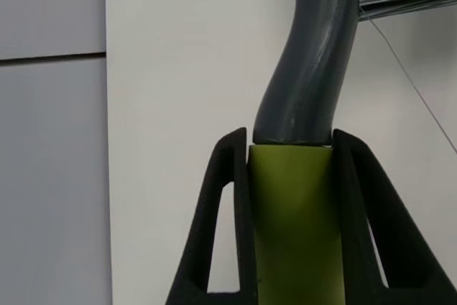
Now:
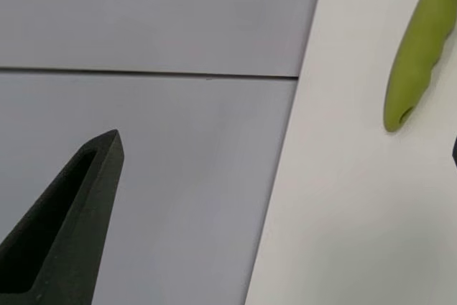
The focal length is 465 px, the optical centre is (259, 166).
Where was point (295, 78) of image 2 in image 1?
[102, 55]
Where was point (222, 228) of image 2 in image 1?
[49, 278]
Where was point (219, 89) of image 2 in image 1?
out of view
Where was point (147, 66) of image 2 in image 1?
out of view
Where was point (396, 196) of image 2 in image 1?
hidden
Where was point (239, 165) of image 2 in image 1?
[50, 187]
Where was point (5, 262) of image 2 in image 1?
on the gripper
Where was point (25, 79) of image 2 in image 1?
out of view
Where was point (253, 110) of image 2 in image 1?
[48, 105]
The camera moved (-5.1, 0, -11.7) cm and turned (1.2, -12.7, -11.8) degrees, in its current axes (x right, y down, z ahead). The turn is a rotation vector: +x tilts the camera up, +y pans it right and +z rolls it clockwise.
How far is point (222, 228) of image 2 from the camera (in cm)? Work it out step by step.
Same point in image 1: (49, 278)
Lens distortion: small
Without the rotation = (49, 278) rotated by (-1.2, 12.7, 11.8) degrees = (145, 247)
Shift in x = 145 - 222 = -77 px
Pixels from centre = 145 - 259 = -114 px
Depth = (focal length * move right - pixels from centre * move ahead) / shift = (465 * (-5.1) - (-114) * (-11.7)) / (-77) = (-2371.5 - 1333.8) / (-77) = -3705.3 / (-77) = 48.1 cm
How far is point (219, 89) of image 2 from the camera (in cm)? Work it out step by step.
Same point in image 1: out of view, so can't triangulate
Depth: about 40.5 cm
